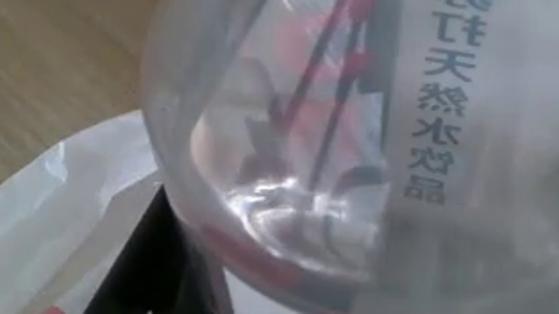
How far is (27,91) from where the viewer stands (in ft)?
0.93

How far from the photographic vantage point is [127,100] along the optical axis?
275 millimetres

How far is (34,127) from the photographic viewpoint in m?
0.27

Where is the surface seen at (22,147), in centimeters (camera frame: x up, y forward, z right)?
(0.4, 26.3, -11.2)

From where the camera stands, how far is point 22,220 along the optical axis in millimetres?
172

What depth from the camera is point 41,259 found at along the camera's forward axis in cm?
17.0

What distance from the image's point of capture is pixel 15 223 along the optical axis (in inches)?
6.75

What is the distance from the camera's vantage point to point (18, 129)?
0.27 meters

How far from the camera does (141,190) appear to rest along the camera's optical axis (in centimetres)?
17.9

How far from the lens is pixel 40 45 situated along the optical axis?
0.985ft
